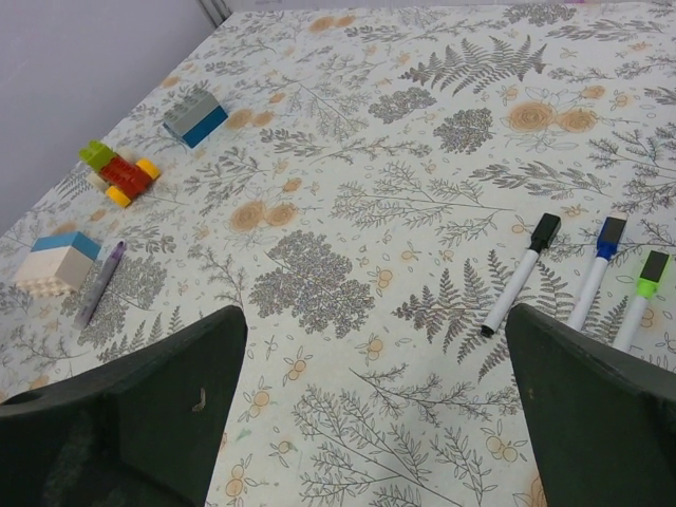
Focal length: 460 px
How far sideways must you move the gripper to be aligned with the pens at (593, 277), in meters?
0.144 meters to the right
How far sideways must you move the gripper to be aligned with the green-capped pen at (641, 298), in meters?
0.164 meters to the right
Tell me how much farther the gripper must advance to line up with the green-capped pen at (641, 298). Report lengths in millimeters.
79 millimeters
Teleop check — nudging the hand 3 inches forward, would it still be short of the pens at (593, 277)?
yes
